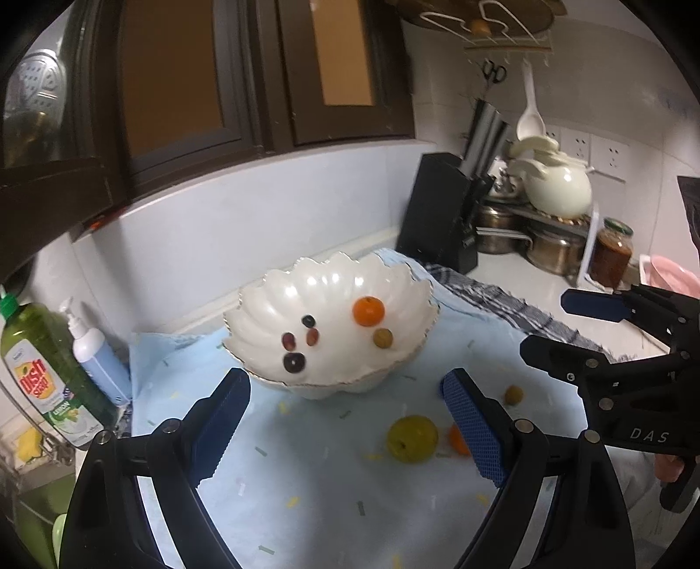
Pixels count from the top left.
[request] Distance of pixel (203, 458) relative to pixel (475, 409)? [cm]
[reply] approximately 9.2 cm
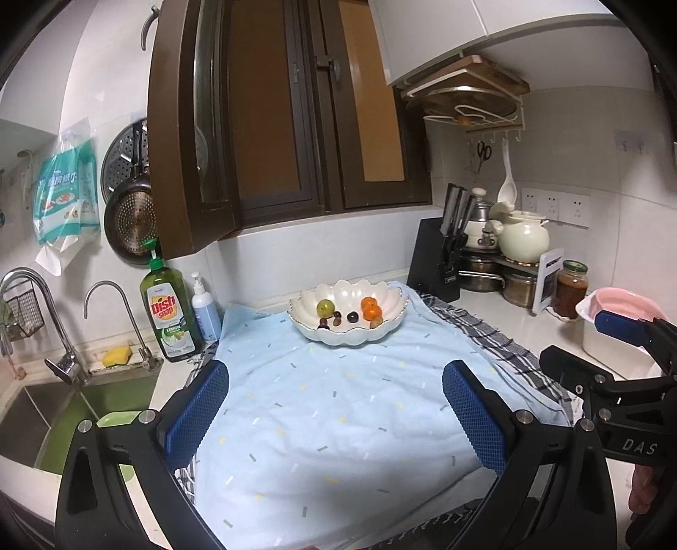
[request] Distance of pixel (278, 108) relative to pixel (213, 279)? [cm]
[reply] approximately 58.1 cm
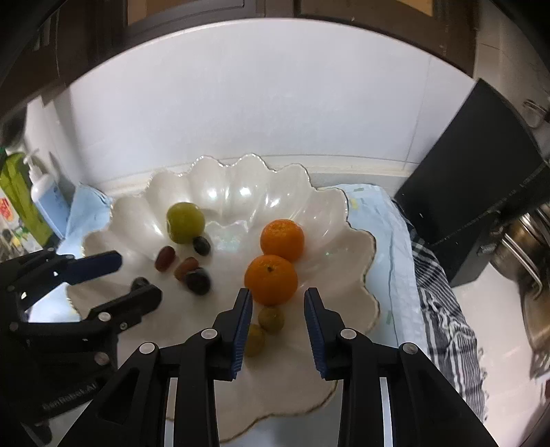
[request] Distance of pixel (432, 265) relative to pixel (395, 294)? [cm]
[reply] approximately 6.9 cm
